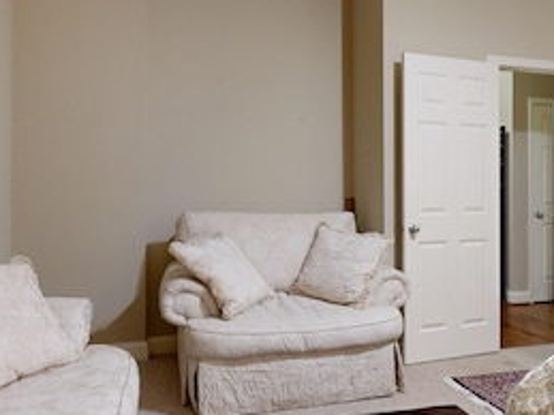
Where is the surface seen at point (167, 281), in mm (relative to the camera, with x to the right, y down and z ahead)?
(-555, 390, 2802)

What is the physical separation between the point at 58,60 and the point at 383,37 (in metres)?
2.01

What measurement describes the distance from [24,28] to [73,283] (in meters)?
1.55

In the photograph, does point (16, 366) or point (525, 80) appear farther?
point (525, 80)

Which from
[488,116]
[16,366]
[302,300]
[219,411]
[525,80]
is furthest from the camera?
[525,80]

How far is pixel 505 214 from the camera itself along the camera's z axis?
221 inches

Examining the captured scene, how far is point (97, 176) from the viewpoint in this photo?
3.45 metres

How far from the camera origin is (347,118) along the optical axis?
403 centimetres

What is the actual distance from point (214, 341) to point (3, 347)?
99cm

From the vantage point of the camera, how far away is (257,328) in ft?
8.37

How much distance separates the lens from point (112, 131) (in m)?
3.48

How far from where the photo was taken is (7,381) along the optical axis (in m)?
1.69

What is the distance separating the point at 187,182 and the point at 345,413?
1.92 m

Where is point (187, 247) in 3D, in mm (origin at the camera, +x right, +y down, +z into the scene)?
(-453, 212, 2789)

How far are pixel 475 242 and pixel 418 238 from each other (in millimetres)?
451

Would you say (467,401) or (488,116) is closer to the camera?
(467,401)

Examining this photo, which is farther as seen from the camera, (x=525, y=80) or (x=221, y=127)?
(x=525, y=80)

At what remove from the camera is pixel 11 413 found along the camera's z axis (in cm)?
148

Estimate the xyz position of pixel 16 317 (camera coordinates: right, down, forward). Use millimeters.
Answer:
(-847, 366, 1789)

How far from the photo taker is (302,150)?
3948 mm

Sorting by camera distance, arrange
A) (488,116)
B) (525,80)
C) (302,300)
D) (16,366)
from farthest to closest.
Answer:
(525,80) → (488,116) → (302,300) → (16,366)

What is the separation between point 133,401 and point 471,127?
2776mm

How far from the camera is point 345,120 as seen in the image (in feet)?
13.3
